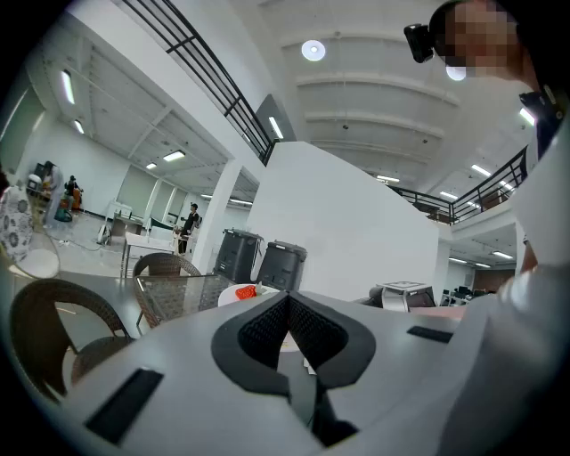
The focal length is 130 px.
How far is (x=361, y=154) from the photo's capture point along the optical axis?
5.269 metres

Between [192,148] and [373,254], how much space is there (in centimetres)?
427.7

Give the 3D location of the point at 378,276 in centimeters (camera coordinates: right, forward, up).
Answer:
(157.4, 196.4, -86.0)

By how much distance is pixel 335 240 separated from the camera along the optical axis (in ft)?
7.640

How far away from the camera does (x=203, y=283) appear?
2.368ft

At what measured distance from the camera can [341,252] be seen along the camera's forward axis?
88.54 inches

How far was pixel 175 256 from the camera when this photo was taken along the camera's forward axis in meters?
0.909

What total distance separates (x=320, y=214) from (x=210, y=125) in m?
2.370

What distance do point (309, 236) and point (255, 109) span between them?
10.356ft

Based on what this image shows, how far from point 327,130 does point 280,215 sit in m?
4.438

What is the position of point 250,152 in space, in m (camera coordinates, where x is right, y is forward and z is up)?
(-0.725, 2.510, 1.515)

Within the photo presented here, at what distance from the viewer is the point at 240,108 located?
207.6cm

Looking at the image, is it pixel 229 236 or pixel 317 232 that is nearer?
pixel 229 236

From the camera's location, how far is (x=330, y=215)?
2439 mm

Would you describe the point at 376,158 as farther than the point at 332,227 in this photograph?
Yes

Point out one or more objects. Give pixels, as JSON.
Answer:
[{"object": "plate", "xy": [232, 297]}]

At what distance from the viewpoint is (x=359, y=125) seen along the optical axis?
393.2 centimetres
